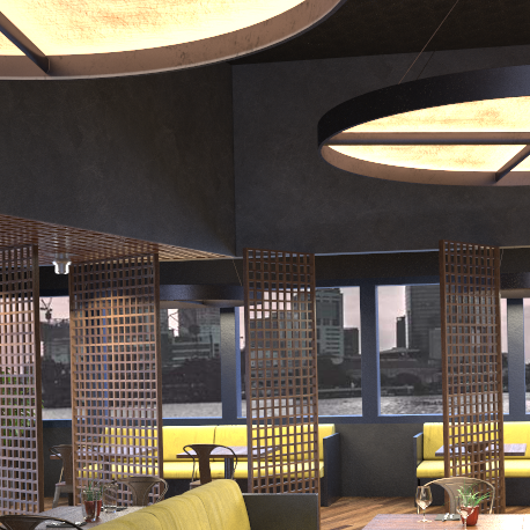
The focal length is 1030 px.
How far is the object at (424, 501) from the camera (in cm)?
607.0
